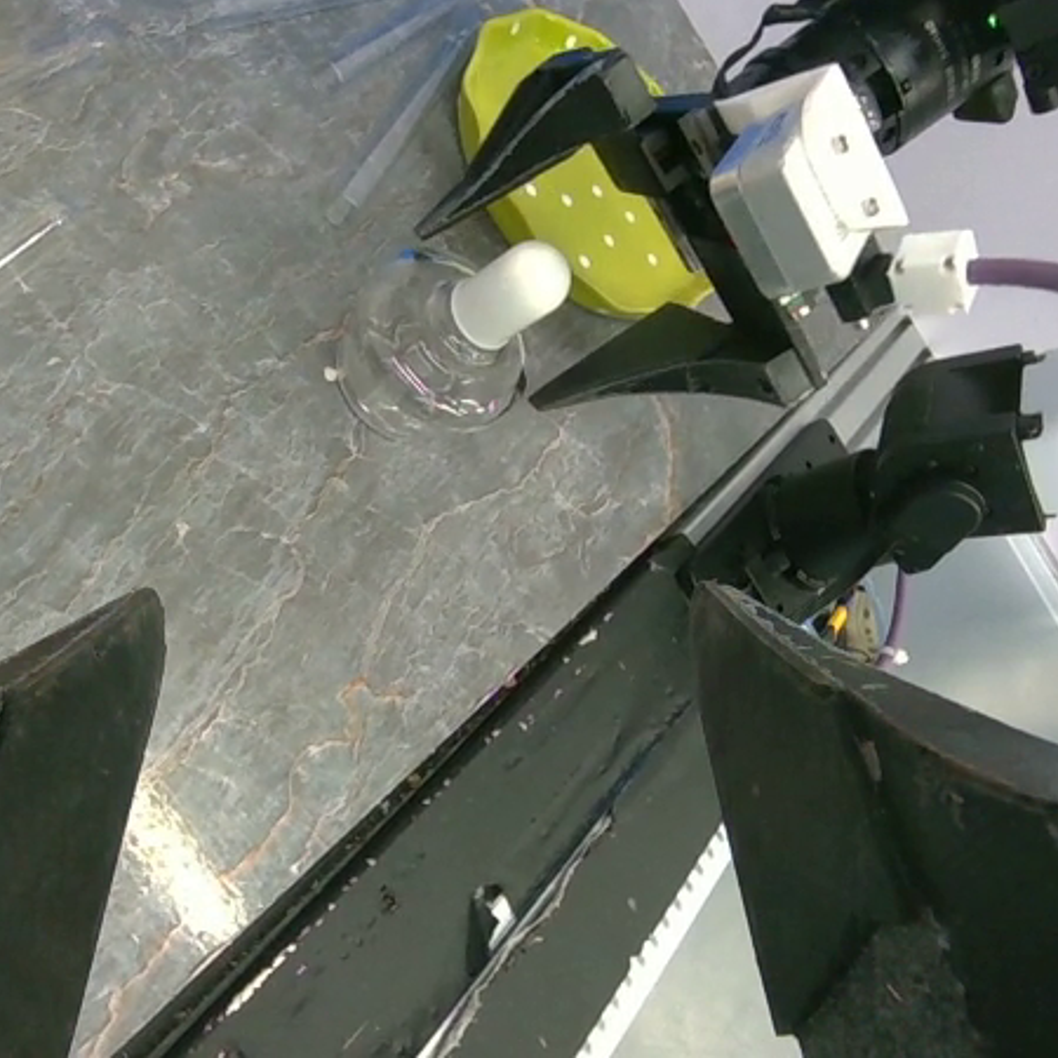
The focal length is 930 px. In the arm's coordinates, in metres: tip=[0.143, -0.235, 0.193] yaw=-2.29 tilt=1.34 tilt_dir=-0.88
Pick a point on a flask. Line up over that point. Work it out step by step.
Flask: pixel (429, 365)
Spot straight below the gripper: (102, 751)
Gap right in the picture ~ 0.088 m
Gap up in the picture ~ 0.144 m
Picture right, in the arm's axes = (cos(yaw), sin(yaw)) = (cos(-2.29), sin(-2.29)) = (-0.659, -0.752)
Picture up, in the arm's axes = (-sin(yaw), cos(yaw)) = (0.752, -0.659)
Move = gap right * picture right + gap up * picture up = 0.088 * (-0.659, -0.752) + 0.144 * (0.752, -0.659) = (0.050, -0.161) m
New position = tip + move = (0.143, -0.235) + (0.050, -0.161) = (0.193, -0.396) m
Distance to move = sqrt(0.050**2 + (-0.161)**2) = 0.169 m
Already lined up (within 0.02 m)? 0.169 >= 0.02, so no
